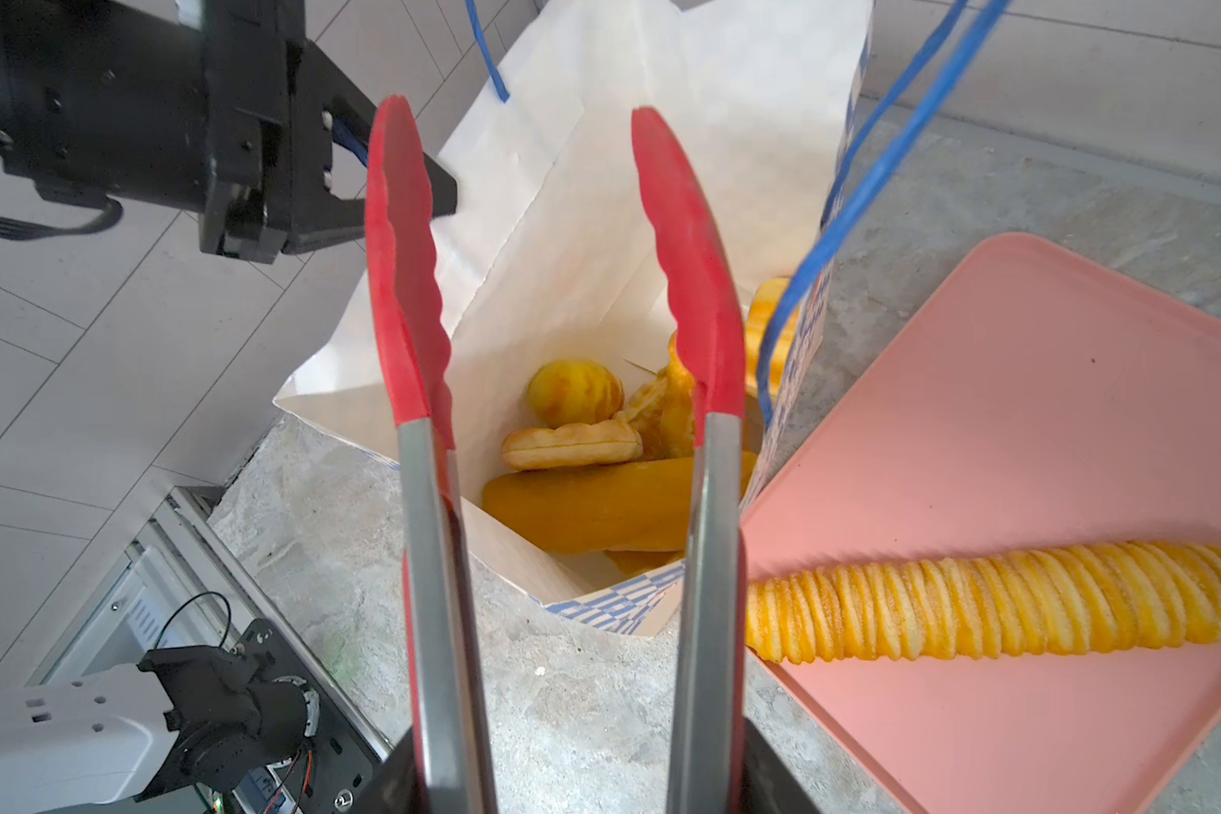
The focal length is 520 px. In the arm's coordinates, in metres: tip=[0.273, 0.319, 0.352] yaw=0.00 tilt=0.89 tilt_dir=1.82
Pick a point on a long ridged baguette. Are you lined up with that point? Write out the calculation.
Long ridged baguette: at (1078, 600)
Where the gripper would land if it went straight down: (713, 692)
Offset right in the image ≈ 0.226 m
Offset up in the image ≈ 0.053 m
Image right, in the arm's axes = (cos(yaw), sin(yaw)) = (cos(0.00), sin(0.00)) = (1.000, 0.000)
Image up, in the arm's axes = (-sin(yaw), cos(yaw)) = (0.000, 1.000)
Move = offset right × image right + offset up × image up = 0.226 × (1.000, 0.000) + 0.053 × (0.000, 1.000) = (0.226, 0.053) m
New position = tip + move = (0.273, 0.319) + (0.226, 0.053) = (0.499, 0.372) m
Length of the move = √(0.226² + 0.053²) = 0.232 m
Lined up (within 0.02 m)? 0.232 ≥ 0.02, so no
